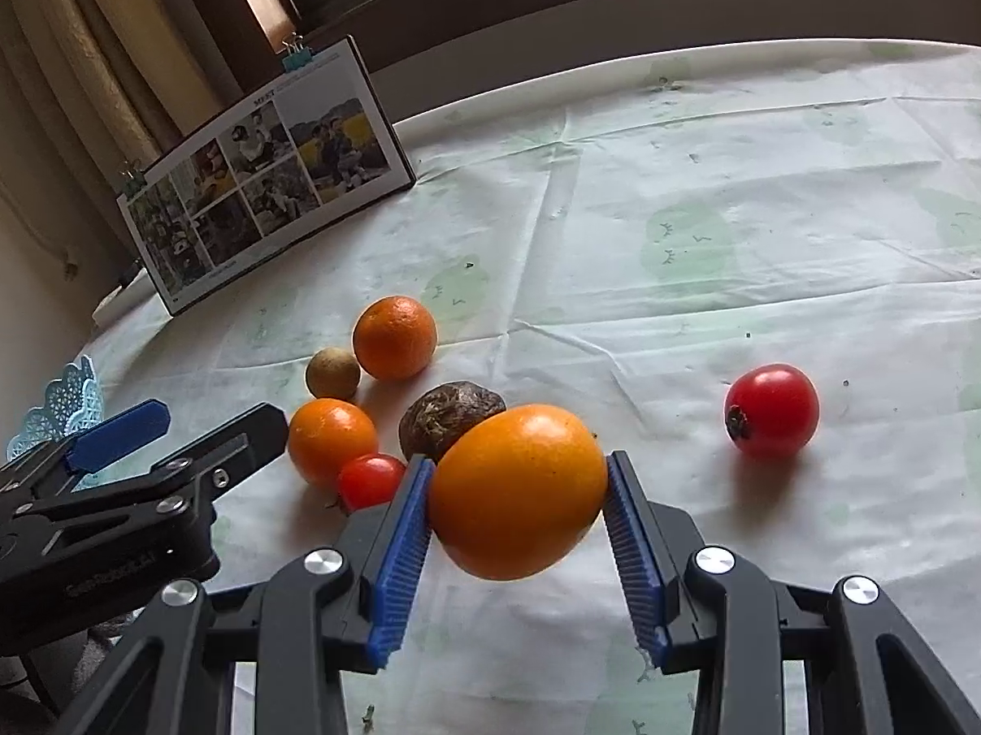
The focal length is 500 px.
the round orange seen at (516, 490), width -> Somewhere near 4.1 centimeters.
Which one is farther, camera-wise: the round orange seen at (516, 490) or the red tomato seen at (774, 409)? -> My answer is the red tomato.
